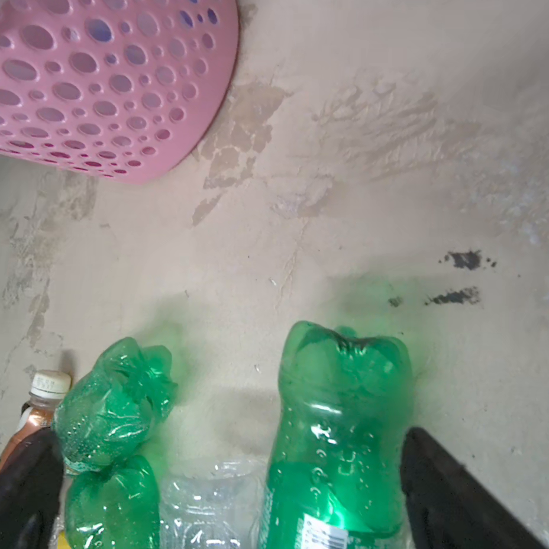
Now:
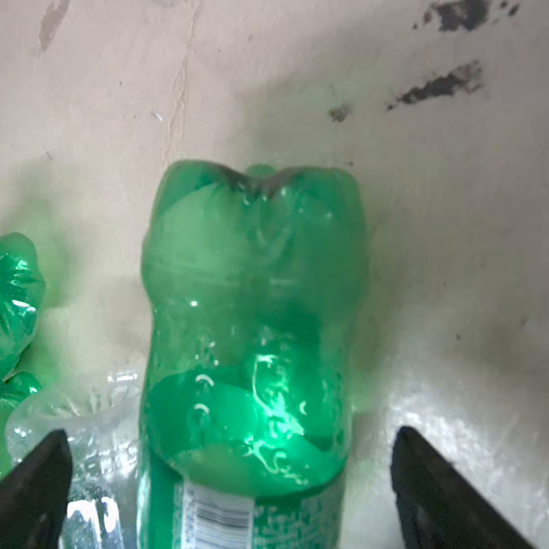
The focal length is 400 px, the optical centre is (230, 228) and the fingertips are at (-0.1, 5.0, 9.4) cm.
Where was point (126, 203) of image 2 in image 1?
[242, 336]
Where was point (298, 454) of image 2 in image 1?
[373, 509]
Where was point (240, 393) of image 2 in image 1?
[340, 465]
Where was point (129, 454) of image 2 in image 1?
[246, 512]
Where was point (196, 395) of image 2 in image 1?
[316, 461]
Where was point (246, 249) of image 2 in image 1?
[346, 381]
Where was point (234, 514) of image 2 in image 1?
[335, 540]
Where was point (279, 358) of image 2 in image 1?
[360, 451]
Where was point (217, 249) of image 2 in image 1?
[330, 378]
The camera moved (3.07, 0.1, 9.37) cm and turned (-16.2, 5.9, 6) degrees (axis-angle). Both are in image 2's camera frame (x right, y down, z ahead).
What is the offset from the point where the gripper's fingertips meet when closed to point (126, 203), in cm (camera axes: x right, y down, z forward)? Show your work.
In image 1: (242, 336)
Lens distortion: small
Without the rotation = (242, 336) rotated by (16.2, -5.9, -6) degrees = (206, 221)
Shift in x = 206 - 126 = 80 px
Pixels from centre = 206 - 230 = -24 px
Depth = (focal length * move right - pixels from centre * move ahead) / shift = (400 * 3.07 - (-24) * 9.37) / 80 = (1228 - (-224.88)) / 80 = 1452.88 / 80 = 18.2 cm
Right of the camera = (x - centre x) * depth / focal length = (126 - 230) * 18.2 / 400 = -4.7 cm
Down from the camera = (y - centre y) * depth / focal length = (203 - 228) * 18.2 / 400 = -1.1 cm
Offset = (right, down, depth) - fingertips = (-4.7, -1.1, 18.2) - (-0.1, 5.0, 9.4) = (-4.6, -6.1, 8.8) cm
Between the fingers? no
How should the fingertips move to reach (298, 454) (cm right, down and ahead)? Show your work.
In image 1: (373, 509)
Lens distortion: small, but non-square pixels can throw off triangulation
Depth by eye: about 9.2 cm
Right of the camera: about 1.6 cm
Down from the camera: about 4.8 cm
Offset = (right, down, depth) - fingertips = (1.6, 4.8, 9.2) - (-0.1, 5.0, 9.4) = (1.7, -0.2, -0.2) cm
Between the fingers? yes
